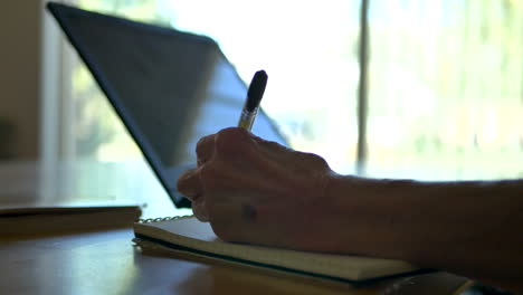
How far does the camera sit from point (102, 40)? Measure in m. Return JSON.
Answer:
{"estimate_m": 0.820}
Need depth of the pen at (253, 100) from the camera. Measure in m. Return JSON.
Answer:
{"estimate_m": 0.662}
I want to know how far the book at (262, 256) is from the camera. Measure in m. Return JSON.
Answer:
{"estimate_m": 0.548}
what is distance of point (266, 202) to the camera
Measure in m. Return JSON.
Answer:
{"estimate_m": 0.572}
